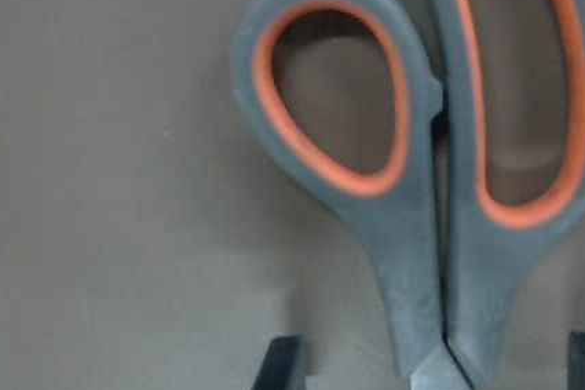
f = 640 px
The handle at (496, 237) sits 4.3 cm from the gripper's fingertips.
